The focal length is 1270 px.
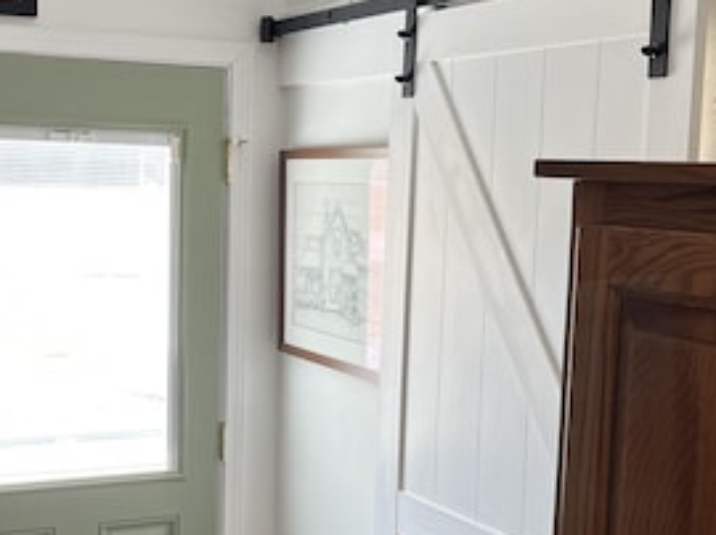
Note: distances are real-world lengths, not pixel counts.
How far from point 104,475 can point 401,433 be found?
0.93m

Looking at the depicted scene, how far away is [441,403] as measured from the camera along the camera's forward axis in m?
2.58

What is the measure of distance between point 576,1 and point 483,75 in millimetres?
304

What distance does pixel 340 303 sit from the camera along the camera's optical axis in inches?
120

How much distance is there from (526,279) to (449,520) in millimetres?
554

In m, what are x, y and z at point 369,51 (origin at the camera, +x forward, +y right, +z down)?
(2.88, 0.02, -0.48)

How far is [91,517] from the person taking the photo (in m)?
3.22

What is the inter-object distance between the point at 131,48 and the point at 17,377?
2.81 feet

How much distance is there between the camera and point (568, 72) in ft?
7.35

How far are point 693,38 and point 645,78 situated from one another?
0.12 meters

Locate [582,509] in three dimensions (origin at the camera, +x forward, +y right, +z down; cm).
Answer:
(112, 20, 22)

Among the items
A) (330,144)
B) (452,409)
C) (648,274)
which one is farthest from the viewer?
(330,144)

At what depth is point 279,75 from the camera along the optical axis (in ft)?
10.9

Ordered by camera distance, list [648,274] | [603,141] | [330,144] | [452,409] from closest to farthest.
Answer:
[648,274] < [603,141] < [452,409] < [330,144]

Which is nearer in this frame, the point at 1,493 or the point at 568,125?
the point at 568,125

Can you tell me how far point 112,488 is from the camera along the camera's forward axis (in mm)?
3240

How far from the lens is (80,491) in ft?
10.5

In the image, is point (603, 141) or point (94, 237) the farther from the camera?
point (94, 237)

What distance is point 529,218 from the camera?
232cm

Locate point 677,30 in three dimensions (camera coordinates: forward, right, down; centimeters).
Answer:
(198, 48, -36)

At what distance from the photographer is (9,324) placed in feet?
10.2

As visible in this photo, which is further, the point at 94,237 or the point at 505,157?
the point at 94,237

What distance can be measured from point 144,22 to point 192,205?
1.51 feet
